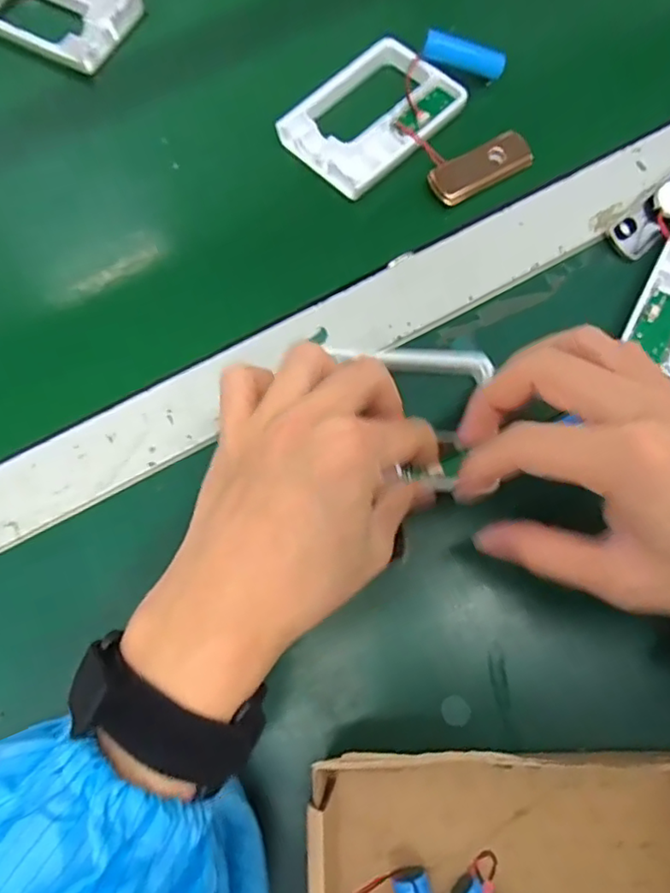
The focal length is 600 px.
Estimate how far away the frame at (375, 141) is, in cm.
35.1
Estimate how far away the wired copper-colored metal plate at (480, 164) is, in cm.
33.9
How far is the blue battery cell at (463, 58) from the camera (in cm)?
35.1
